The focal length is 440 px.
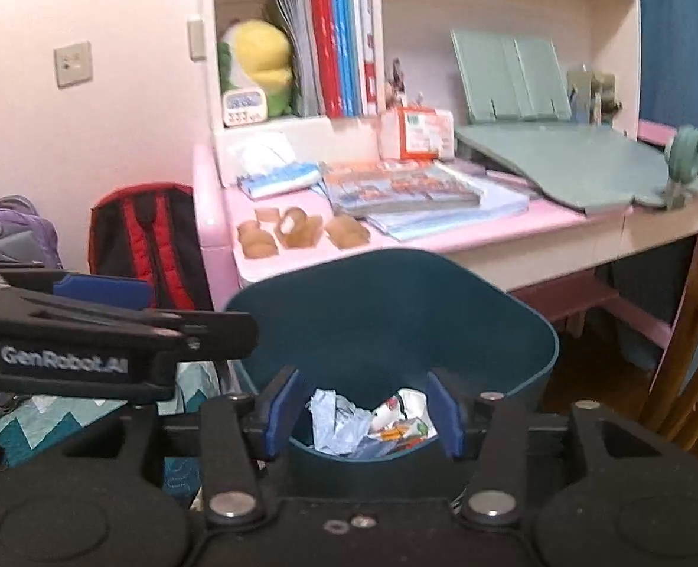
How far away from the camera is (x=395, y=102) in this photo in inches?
32.96

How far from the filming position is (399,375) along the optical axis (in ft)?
1.593

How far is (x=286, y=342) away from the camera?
1.339 feet

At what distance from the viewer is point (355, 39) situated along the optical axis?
0.649m

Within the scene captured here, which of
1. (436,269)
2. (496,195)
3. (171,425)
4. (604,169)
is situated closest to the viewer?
(171,425)

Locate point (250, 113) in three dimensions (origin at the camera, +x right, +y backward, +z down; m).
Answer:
(-0.167, -0.682, -0.281)

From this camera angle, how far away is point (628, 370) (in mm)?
1206

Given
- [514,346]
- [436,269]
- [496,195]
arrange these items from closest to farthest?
[514,346] < [436,269] < [496,195]

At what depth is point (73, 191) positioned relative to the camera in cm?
78.7

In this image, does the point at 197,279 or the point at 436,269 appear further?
the point at 197,279

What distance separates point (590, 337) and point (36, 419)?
162.9 centimetres

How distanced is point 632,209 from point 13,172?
3.803ft

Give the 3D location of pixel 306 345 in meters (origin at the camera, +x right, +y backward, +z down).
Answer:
(-0.041, -0.424, 0.060)

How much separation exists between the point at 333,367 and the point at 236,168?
0.389 meters

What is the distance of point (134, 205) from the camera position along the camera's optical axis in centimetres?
79.8

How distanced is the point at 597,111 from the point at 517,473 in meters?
1.230

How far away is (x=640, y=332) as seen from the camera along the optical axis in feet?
3.816

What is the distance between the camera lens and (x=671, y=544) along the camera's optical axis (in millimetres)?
39

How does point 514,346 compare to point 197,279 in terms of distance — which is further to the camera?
point 197,279

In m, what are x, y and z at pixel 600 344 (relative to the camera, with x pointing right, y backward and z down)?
(0.862, -1.330, 0.213)

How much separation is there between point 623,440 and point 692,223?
85.2 centimetres

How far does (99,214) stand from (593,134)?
1.048 metres

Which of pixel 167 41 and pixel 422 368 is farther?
pixel 167 41
